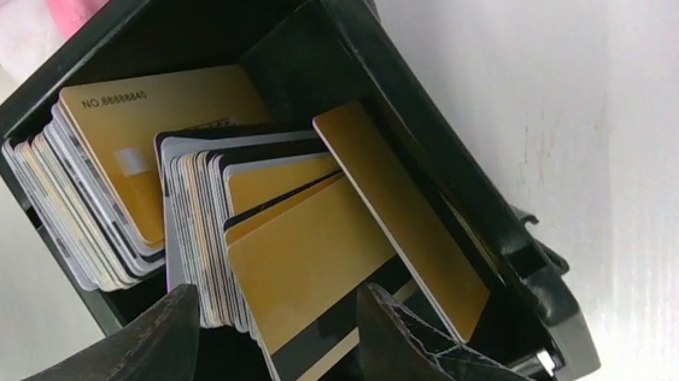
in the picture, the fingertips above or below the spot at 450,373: above
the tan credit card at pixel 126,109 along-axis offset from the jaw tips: 5.4 cm
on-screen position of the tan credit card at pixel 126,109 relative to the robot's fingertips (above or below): above
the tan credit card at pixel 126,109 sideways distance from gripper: left: 4.8 cm
